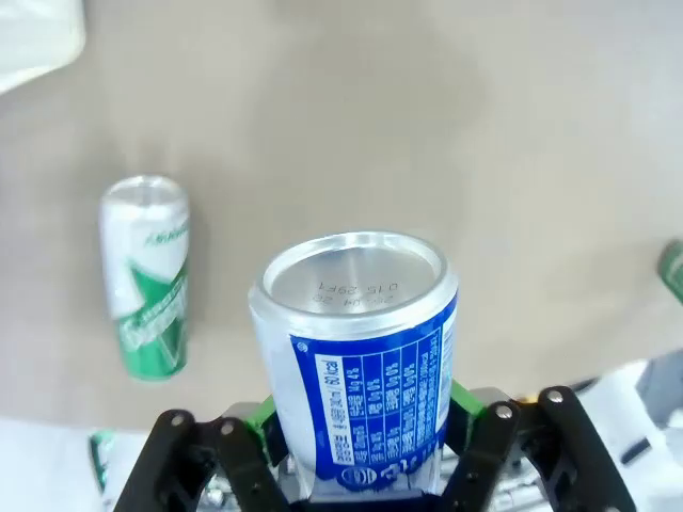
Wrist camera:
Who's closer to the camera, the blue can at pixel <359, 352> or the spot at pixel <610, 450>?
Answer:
The blue can at pixel <359, 352>, by the look of it.
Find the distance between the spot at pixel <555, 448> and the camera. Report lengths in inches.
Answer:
That's 3.5 inches.
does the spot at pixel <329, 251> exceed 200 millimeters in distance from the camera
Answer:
No.
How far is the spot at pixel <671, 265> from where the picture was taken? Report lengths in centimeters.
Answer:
Maybe 27.3 centimeters.
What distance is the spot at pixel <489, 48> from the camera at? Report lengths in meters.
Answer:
I'd estimate 0.189 meters.
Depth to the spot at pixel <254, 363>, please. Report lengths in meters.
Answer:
0.303 meters, roughly.
